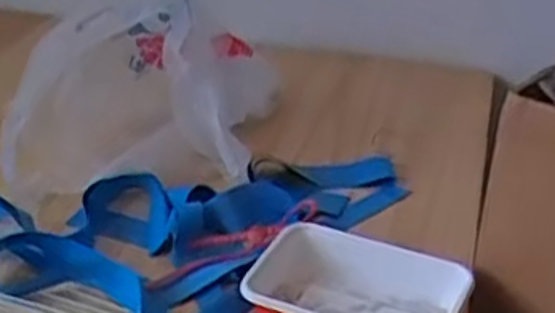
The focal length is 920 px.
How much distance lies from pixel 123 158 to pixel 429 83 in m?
0.499

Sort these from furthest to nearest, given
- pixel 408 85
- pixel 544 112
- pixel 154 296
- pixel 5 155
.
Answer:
pixel 408 85, pixel 5 155, pixel 154 296, pixel 544 112

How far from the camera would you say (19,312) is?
750 mm

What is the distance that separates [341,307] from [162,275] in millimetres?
161

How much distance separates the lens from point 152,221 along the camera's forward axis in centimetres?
88.6

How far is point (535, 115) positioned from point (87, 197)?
42.5 cm

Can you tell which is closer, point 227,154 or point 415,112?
point 227,154

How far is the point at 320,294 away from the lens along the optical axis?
804 mm

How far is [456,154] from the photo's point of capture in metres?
1.392

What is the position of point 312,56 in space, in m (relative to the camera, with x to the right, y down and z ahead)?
(0.047, -0.133, 1.234)

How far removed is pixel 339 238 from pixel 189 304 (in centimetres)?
14.0

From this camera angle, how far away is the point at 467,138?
1.358 metres

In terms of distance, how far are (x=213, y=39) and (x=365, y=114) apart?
395 millimetres

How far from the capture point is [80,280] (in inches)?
31.30

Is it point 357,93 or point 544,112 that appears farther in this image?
point 357,93

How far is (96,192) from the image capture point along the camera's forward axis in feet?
2.985

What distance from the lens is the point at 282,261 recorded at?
80.8cm

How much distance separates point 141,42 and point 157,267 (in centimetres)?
26.9

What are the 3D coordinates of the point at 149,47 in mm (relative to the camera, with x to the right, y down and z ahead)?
(-135, -116, 976)

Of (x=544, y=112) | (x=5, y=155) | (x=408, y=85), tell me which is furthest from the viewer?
(x=408, y=85)

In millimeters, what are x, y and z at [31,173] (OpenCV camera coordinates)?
(-245, 17, 914)

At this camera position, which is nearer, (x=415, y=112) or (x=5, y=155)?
(x=5, y=155)

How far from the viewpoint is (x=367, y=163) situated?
974mm
